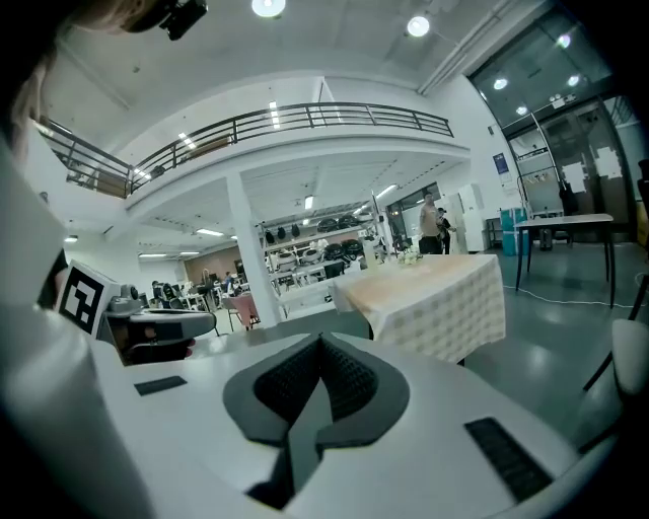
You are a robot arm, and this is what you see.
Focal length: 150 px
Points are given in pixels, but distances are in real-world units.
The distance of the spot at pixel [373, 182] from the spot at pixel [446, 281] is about 4.84m.
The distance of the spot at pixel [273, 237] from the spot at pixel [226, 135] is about 2.18m.
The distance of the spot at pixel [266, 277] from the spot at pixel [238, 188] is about 1.40m.
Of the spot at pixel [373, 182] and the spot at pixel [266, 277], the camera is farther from the spot at pixel [373, 182].
